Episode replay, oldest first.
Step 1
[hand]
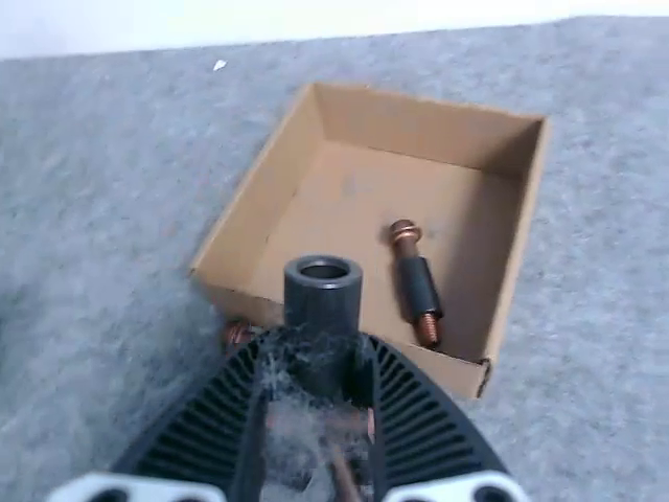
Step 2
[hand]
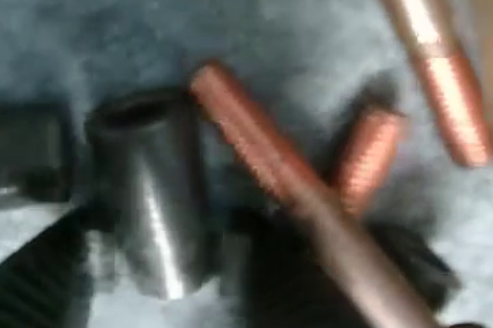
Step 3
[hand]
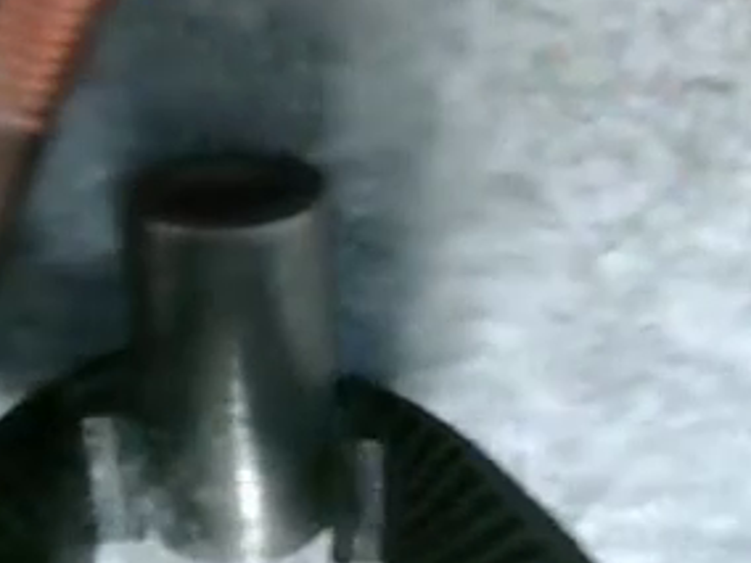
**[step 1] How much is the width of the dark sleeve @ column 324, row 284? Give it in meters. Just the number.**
0.018

